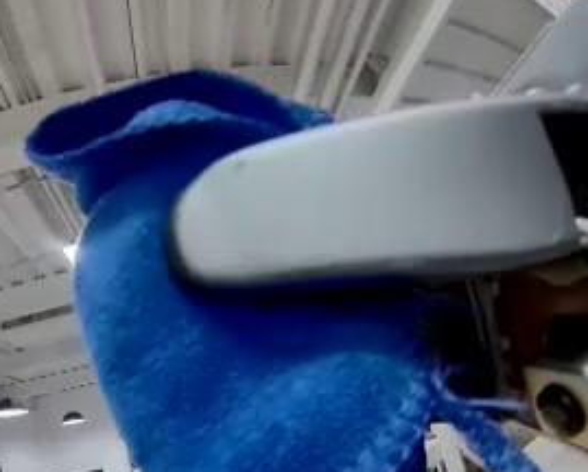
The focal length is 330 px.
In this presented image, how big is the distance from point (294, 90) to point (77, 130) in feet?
6.79

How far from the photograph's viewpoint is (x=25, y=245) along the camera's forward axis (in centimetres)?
225.3

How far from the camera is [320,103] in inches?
81.20

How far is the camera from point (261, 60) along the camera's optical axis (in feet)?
6.73

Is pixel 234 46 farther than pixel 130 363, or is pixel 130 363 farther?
pixel 234 46

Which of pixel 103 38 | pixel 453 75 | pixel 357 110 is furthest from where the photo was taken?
pixel 357 110

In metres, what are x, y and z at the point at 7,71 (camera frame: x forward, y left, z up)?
(1.324, 1.382, 0.974)

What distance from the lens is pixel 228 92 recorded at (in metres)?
0.10

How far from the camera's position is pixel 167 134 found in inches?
3.22

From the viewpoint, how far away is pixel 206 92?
0.10 meters

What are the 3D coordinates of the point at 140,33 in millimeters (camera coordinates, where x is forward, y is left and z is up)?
(1570, 724, 1099)

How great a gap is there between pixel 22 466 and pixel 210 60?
5.24m

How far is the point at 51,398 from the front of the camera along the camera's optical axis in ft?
11.29

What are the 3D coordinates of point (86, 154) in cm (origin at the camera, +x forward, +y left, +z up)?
(7.8, 5.2, 2.4)

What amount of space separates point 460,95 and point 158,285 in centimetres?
138.4

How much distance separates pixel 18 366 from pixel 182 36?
4.15m

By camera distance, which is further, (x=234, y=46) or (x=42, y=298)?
(x=42, y=298)

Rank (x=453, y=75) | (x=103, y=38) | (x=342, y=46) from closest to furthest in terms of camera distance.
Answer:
(x=453, y=75) → (x=103, y=38) → (x=342, y=46)

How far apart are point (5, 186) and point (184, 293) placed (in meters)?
2.58

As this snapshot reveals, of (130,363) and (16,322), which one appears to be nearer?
(130,363)

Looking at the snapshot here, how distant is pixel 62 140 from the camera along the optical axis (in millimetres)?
85

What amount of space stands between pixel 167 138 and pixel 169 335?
5.0 cm

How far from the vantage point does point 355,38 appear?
1.81 metres
